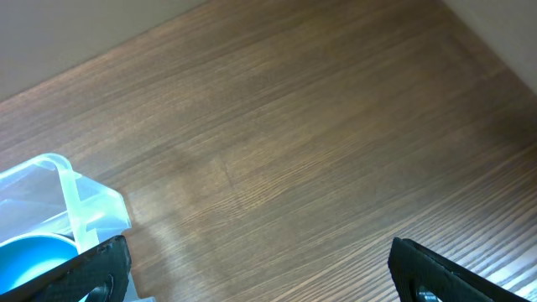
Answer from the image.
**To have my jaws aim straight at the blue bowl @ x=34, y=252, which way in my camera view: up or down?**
Down, in the image.

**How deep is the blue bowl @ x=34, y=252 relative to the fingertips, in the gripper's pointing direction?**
Roughly 19.2 centimetres ahead of the tips.

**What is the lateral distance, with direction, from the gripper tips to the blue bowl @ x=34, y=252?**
30.5 centimetres left.

